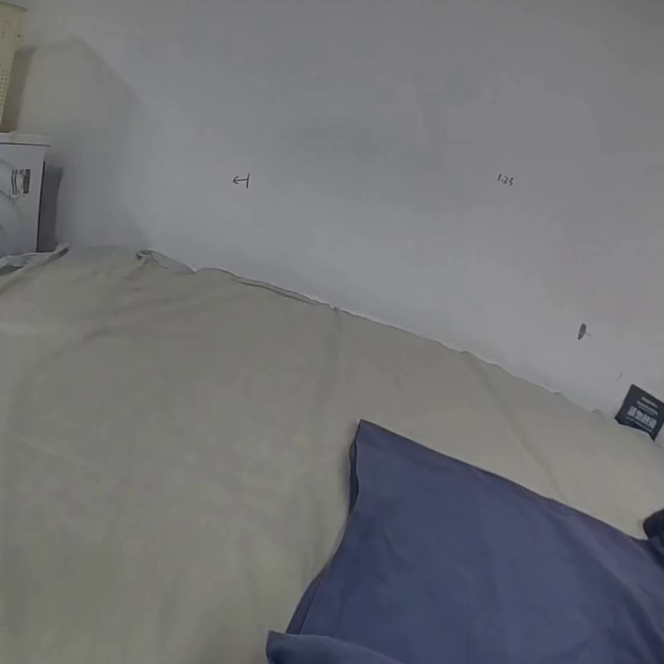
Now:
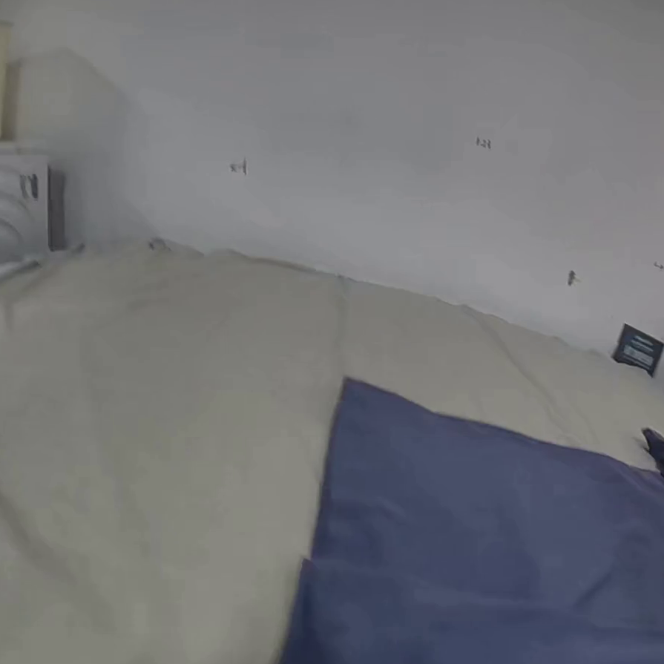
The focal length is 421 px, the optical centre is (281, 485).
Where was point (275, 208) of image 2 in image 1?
[275, 229]
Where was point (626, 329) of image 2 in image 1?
[633, 390]
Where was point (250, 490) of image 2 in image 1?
[168, 627]
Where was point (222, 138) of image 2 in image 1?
[227, 148]
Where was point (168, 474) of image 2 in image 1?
[72, 593]
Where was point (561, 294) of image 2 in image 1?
[568, 348]
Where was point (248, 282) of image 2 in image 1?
[231, 311]
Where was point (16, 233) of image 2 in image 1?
[1, 229]
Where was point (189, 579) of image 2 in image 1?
out of view
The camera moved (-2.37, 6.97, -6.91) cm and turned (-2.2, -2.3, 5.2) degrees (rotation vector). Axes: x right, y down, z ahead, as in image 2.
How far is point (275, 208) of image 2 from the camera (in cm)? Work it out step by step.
In image 1: (275, 229)
Lens distortion: too large to triangulate
Depth by eye ≈ 103.0 cm
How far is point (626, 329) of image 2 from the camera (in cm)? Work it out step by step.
In image 1: (633, 390)
Lens distortion: too large to triangulate
Depth by eye ≈ 93.2 cm
